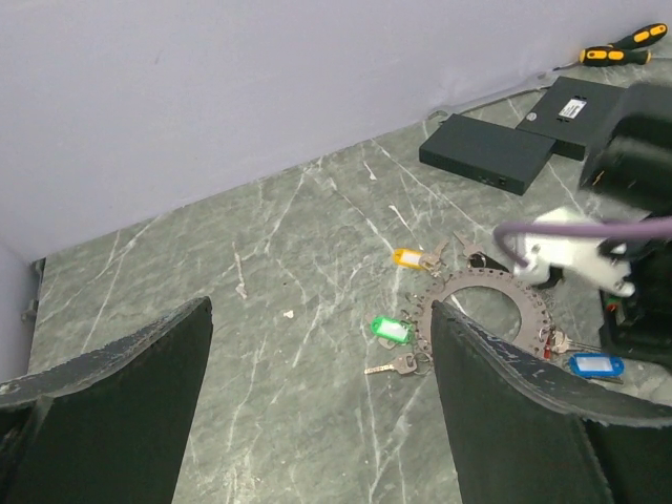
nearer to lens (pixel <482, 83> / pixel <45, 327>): pixel <45, 327>
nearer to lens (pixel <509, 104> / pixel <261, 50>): pixel <261, 50>
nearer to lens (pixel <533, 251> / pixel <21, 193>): pixel <533, 251>
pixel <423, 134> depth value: 71.5 centimeters
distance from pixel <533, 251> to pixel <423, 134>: 42.3 centimeters
